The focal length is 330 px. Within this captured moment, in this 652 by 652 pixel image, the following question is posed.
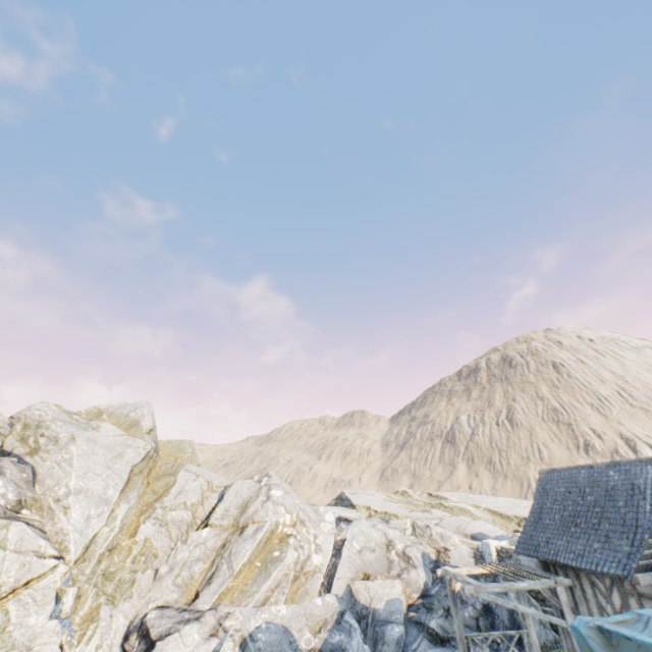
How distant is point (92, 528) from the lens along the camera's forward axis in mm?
14406

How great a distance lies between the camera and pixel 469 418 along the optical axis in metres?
78.9

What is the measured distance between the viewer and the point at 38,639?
11.3 metres

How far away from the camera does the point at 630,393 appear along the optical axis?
63.9 metres

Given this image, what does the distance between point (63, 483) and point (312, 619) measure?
12.7m

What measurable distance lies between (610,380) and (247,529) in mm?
83794

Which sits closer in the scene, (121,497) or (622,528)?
(622,528)

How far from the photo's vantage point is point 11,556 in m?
12.3

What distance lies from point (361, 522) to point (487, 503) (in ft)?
52.0

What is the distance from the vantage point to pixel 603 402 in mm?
63844

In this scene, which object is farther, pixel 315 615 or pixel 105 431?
pixel 105 431

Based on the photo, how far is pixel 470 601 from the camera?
14.9 metres

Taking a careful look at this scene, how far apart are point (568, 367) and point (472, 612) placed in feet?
266

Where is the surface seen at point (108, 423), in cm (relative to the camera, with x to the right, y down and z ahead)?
(-1281, 573, 1920)

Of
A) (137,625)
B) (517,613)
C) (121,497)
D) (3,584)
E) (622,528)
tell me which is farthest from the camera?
(121,497)

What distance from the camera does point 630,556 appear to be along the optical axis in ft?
31.9

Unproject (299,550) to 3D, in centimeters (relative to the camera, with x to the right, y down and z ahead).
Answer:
(-132, 1096, 1590)

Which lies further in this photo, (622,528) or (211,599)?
(211,599)

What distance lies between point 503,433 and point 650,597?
6660cm

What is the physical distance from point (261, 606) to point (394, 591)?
636 cm

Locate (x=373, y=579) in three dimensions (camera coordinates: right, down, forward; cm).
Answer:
(233, 1247, 1606)

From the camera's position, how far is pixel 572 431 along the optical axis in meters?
60.3

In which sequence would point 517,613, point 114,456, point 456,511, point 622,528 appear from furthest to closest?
point 456,511
point 114,456
point 517,613
point 622,528
